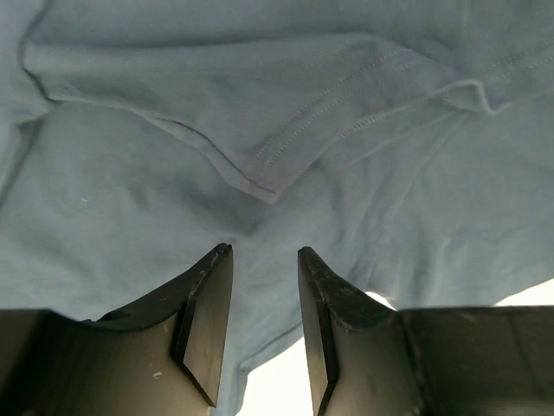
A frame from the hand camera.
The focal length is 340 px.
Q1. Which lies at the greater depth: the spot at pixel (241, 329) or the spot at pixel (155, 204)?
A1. the spot at pixel (241, 329)

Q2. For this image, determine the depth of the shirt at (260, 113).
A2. 0.150 m

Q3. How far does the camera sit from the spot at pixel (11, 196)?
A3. 0.161 m

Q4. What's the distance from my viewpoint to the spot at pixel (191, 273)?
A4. 0.106 m

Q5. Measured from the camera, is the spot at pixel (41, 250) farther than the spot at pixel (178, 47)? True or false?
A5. true

